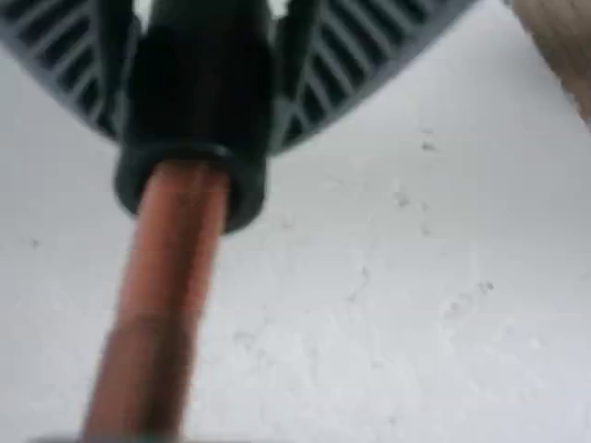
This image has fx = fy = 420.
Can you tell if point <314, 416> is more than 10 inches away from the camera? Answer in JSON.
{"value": false}
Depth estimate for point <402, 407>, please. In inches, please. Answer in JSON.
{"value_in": 7.8}
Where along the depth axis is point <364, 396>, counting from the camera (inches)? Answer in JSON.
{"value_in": 7.9}
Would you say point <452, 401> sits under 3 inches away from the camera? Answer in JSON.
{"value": false}
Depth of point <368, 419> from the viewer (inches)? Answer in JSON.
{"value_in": 7.7}
